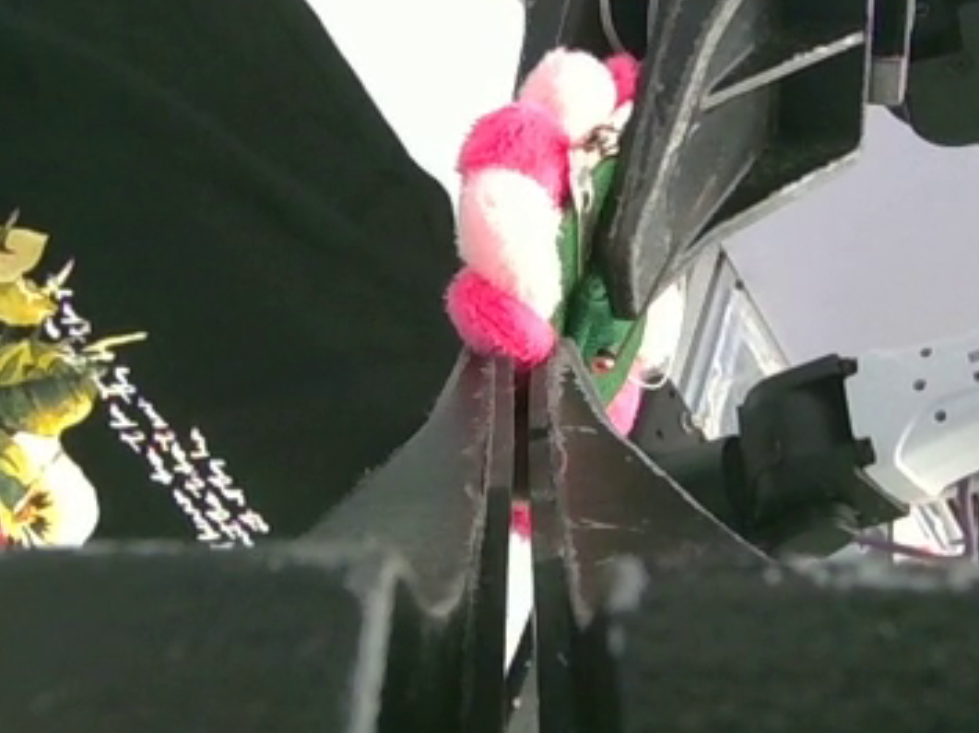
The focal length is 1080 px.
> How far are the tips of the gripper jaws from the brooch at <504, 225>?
Approx. 2.5 cm.
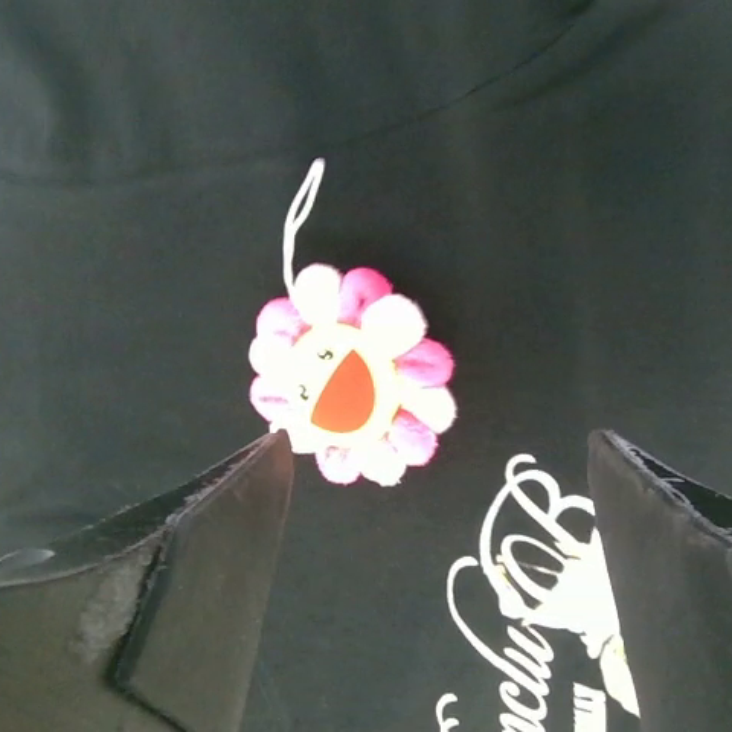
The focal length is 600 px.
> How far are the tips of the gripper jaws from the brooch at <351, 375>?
Approx. 3.6 cm.
